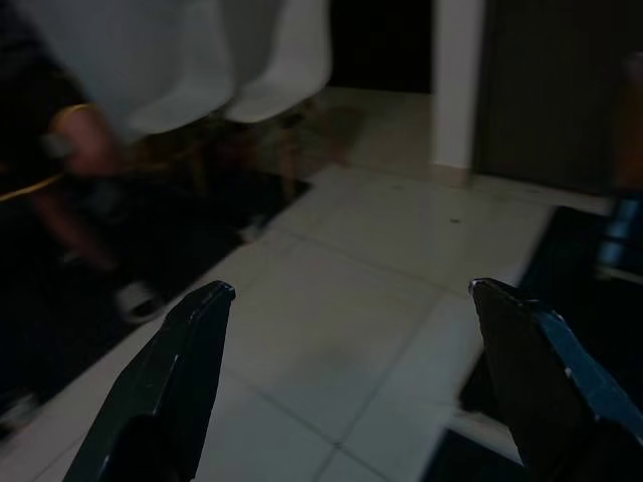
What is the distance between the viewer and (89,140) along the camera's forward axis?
96.8 cm

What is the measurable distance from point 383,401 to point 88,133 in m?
0.949

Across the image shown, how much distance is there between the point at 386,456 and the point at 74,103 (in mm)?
1082

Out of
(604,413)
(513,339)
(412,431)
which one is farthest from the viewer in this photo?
(412,431)

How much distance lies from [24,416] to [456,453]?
1.109m

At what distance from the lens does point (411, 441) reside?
3.053 feet

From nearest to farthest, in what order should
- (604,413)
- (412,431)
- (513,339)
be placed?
(604,413), (513,339), (412,431)

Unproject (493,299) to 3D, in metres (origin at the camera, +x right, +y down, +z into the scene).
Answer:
(0.040, 0.015, 0.100)

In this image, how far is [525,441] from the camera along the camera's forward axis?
0.084 meters

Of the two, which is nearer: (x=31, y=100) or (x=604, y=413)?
(x=604, y=413)

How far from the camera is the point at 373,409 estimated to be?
993 millimetres

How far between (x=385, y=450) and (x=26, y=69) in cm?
120.5

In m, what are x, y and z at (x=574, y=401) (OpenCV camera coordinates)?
(0.041, 0.027, 0.068)

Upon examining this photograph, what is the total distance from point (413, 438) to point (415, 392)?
10.9 centimetres

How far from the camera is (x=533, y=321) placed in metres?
0.081

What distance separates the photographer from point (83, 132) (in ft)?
3.161

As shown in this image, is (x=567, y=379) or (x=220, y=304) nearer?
(x=567, y=379)

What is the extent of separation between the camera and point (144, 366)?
0.073 m

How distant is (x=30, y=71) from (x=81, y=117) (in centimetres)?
16.1

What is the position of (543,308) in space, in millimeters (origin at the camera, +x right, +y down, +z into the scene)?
(45, 15, 86)

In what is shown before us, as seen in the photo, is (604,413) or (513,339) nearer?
(604,413)

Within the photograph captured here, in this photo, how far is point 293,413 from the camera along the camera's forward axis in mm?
1018

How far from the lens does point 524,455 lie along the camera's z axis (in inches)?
3.37
